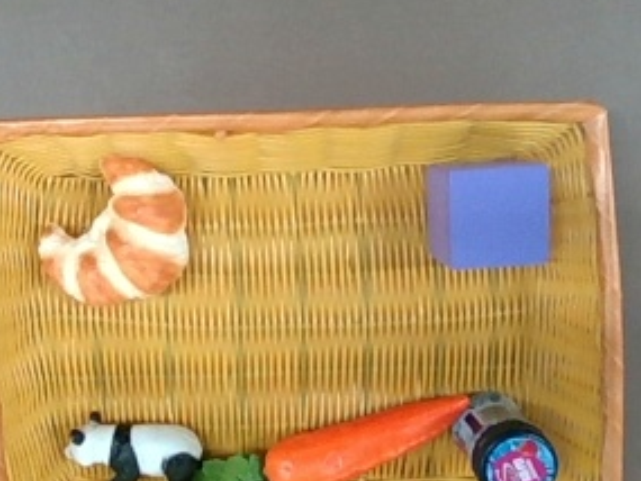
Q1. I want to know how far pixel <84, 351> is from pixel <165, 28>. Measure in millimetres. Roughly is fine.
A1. 225 mm

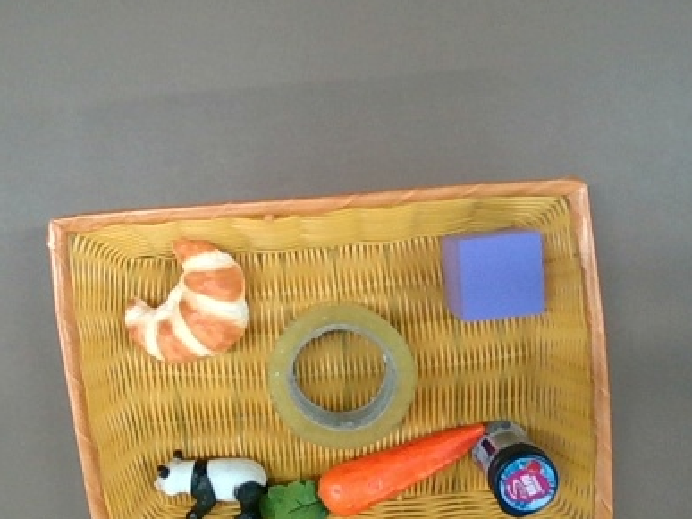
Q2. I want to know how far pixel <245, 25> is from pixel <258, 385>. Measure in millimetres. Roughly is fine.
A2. 290 mm

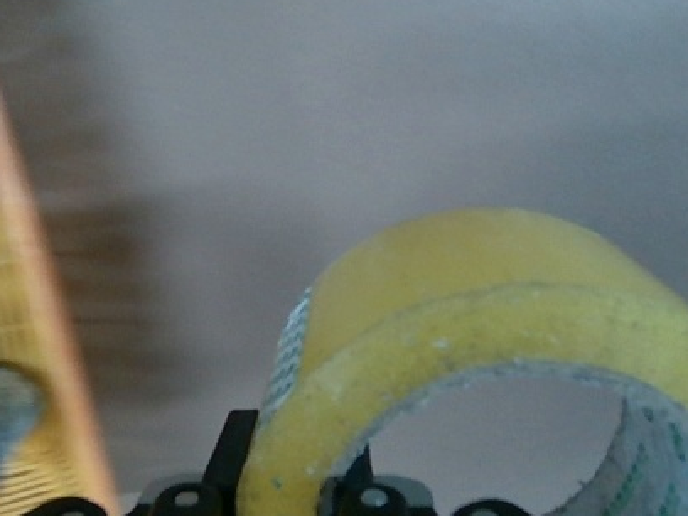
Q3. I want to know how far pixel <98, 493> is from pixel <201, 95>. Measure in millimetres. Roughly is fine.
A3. 198 mm

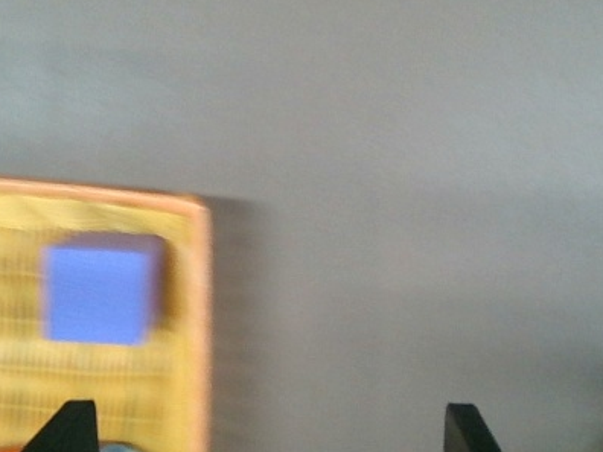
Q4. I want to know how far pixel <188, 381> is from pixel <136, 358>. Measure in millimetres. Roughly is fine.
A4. 76 mm

